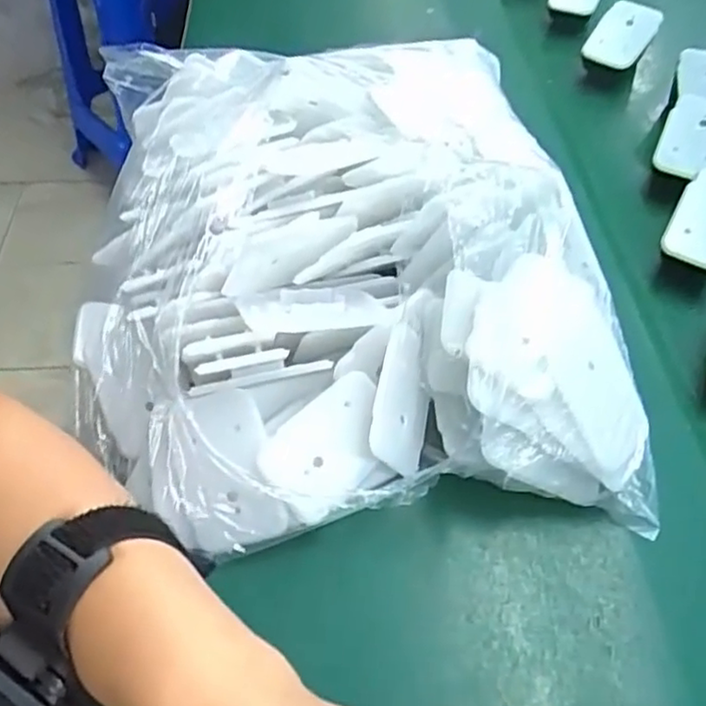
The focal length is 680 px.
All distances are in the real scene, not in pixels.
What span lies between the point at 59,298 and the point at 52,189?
0.838ft

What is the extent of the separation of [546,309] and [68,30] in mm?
1419

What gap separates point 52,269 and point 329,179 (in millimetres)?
1253

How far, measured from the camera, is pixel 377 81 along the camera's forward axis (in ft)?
1.22

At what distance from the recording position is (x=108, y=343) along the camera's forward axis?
345 millimetres

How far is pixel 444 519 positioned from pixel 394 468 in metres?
0.04

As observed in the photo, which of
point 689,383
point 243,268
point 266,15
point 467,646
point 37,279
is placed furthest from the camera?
point 37,279

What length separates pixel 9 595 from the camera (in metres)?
0.23

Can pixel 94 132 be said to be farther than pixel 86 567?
Yes

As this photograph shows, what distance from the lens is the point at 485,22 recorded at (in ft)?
2.25

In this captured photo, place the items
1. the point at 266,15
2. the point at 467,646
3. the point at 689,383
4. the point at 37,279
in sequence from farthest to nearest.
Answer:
the point at 37,279 > the point at 266,15 > the point at 689,383 > the point at 467,646

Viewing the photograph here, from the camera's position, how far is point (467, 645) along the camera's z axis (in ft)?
0.92

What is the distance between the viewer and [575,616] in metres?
0.29

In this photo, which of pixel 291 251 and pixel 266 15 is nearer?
pixel 291 251

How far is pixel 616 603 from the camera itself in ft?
0.95

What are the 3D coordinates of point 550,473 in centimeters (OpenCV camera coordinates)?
(8.8, 5.4, 30.2)

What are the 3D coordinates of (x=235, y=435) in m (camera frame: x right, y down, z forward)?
(-0.053, 0.038, 0.302)

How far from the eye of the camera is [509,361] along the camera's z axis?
0.29m

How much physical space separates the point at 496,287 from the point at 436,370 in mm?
50

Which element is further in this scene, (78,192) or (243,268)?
(78,192)

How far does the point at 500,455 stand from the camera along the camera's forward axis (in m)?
0.30

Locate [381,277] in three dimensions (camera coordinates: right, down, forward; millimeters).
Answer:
(14, -38, 347)

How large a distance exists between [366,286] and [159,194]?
0.401 ft
